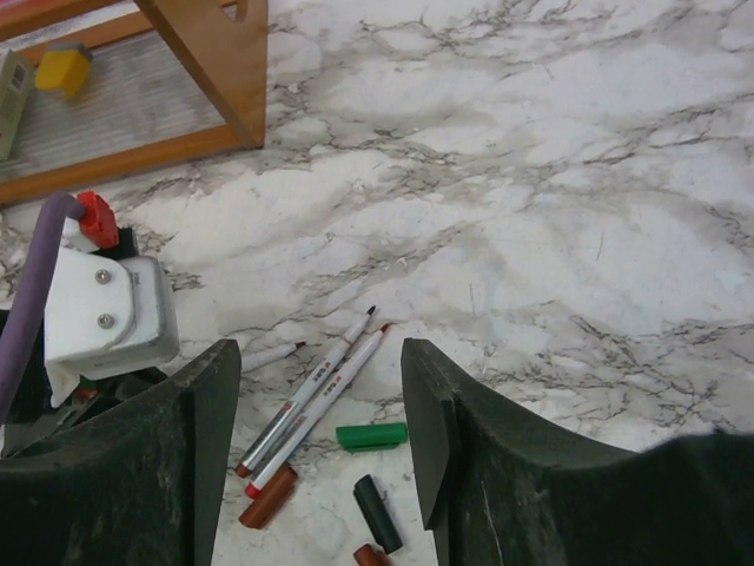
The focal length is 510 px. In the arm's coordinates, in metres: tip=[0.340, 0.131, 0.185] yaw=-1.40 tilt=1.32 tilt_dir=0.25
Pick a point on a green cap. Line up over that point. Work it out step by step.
Green cap: at (371, 436)
Where the gripper would land: (423, 434)
Offset right in the picture ≈ -0.029 m
Offset up in the picture ≈ -0.001 m
Picture right, in the arm's axes = (cos(yaw), sin(yaw)) = (cos(-1.40), sin(-1.40)) = (0.170, -0.985)
Picture up, in the arm's axes = (-sin(yaw), cos(yaw)) = (0.985, 0.170)
Move = offset right × picture right + offset up × picture up = -0.029 × (0.170, -0.985) + (-0.001) × (0.985, 0.170) = (-0.006, 0.028) m
Target = tip + move = (0.340, 0.131) + (-0.006, 0.028) = (0.334, 0.159) m
Distance to move = √((-0.006)² + 0.028²) = 0.029 m
Already lined up (within 0.02 m)? 0.029 ≥ 0.02, so no
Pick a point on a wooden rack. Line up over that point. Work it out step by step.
Wooden rack: at (215, 41)
Where the gripper would land: (423, 434)
Offset right in the picture ≈ -0.109 m
Offset up in the picture ≈ 0.258 m
Picture right, in the arm's axes = (cos(yaw), sin(yaw)) = (cos(-1.40), sin(-1.40)) = (0.170, -0.985)
Picture up, in the arm's axes = (-sin(yaw), cos(yaw)) = (0.985, 0.170)
Move = offset right × picture right + offset up × picture up = -0.109 × (0.170, -0.985) + 0.258 × (0.985, 0.170) = (0.236, 0.151) m
Target = tip + move = (0.340, 0.131) + (0.236, 0.151) = (0.576, 0.282) m
Distance to move = √(0.236² + 0.151²) = 0.280 m
Already lined up (within 0.02 m)? 0.280 ≥ 0.02, so no
